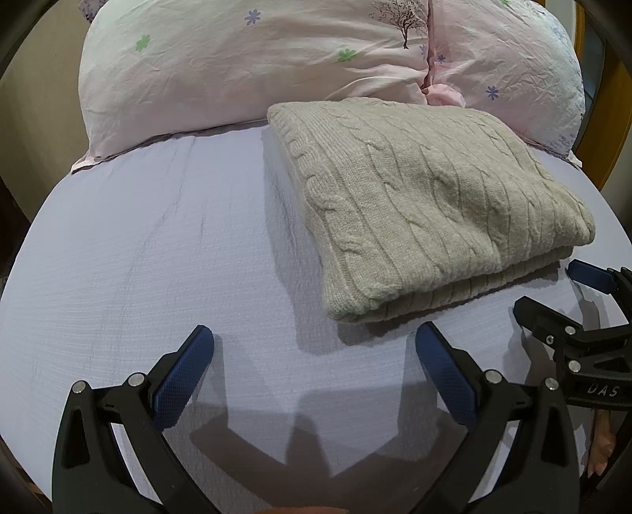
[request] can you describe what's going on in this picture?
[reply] a folded cream cable-knit item is resting on a pale lavender sheet, with light floral pillows behind it. black gripper jaws with dark blue pads reach in from the bottom, and another black gripper shows at the right edge. the view is a bit curved, like a wide-angle lens.
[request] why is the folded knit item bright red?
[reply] it isn't red, it's a cream or beige colour.
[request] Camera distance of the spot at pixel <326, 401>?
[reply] Somewhere near 8.9 cm.
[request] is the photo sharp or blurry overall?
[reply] mostly sharp and clear
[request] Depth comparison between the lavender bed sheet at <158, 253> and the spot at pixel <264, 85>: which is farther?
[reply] The spot at pixel <264, 85> is farther.
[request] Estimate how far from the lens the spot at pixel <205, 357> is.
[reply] Approximately 9.3 cm.
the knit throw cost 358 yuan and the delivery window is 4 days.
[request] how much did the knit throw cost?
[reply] it cost 358 yuan.
